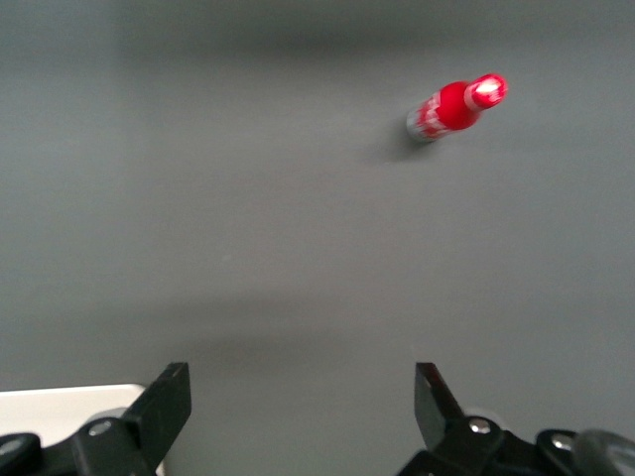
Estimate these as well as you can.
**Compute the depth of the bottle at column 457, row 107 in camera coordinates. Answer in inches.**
Depth: 15.4 in.

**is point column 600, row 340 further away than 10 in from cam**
Yes.

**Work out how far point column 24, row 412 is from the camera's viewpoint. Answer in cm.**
That's 54.9 cm.

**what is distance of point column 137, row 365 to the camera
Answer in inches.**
It's 21.5 in away.

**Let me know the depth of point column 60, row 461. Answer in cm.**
I'd say 9.4 cm.

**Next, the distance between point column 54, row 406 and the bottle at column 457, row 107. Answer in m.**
I get 0.670 m.

